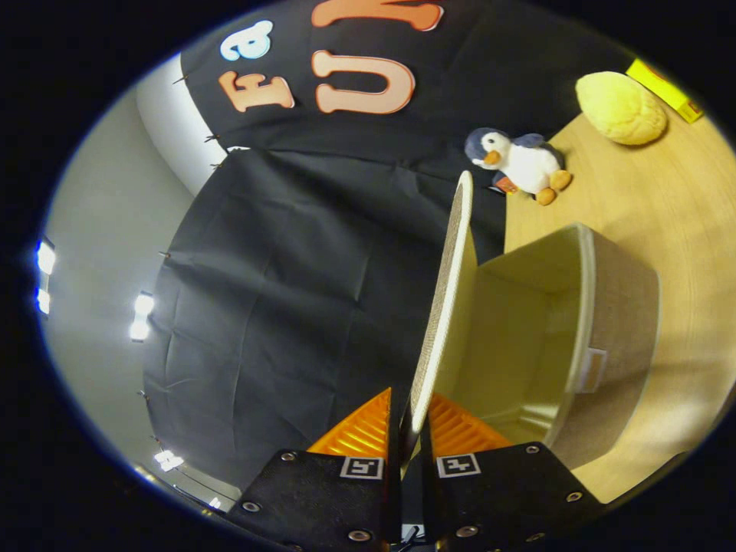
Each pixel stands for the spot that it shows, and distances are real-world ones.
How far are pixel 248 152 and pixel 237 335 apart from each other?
43.69 inches

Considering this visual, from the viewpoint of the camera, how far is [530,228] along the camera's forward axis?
1.576 feet

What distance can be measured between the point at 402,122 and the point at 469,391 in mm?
884

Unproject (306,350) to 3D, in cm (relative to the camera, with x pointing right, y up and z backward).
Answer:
(-23.0, -30.4, -85.7)

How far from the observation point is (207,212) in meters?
1.09

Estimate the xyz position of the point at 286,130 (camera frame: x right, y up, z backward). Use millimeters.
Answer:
(-396, 744, -913)

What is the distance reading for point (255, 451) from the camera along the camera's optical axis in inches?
27.82

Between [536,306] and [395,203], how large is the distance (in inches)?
30.45

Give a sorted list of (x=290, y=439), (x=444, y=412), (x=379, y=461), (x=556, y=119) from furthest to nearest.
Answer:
(x=290, y=439) → (x=556, y=119) → (x=444, y=412) → (x=379, y=461)

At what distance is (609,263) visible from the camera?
0.14 m

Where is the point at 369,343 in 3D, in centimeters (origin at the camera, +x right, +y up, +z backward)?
(-0.1, -27.2, -85.6)

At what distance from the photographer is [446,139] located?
72.2 cm

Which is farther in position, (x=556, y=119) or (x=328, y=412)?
(x=328, y=412)

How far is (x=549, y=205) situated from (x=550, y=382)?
16.14 inches

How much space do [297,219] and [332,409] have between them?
2.870 feet

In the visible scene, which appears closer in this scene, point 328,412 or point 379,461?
point 379,461

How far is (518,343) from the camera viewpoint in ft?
1.02

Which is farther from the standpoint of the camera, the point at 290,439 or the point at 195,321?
the point at 195,321

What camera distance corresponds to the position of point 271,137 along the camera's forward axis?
99.7cm

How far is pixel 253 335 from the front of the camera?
2.896ft

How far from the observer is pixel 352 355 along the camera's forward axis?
844 millimetres

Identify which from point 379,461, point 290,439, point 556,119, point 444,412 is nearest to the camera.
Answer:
point 379,461

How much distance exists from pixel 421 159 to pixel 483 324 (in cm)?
85.8
